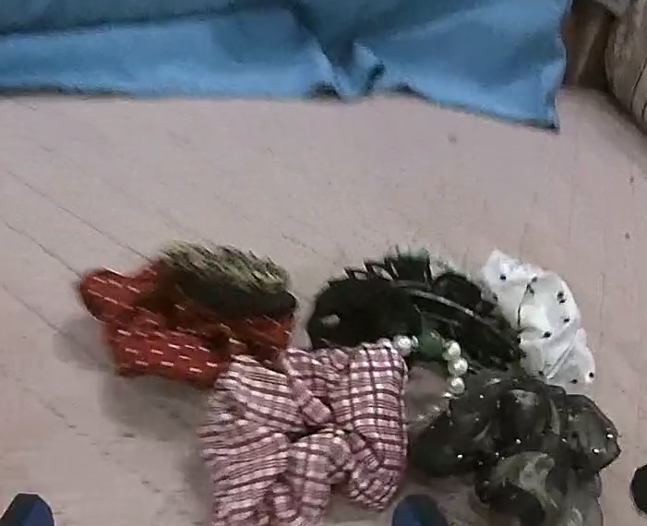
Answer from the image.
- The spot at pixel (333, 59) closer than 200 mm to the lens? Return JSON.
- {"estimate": false}
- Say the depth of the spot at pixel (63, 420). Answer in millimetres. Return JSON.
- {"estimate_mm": 215}
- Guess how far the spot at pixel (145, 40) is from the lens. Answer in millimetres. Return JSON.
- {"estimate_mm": 446}
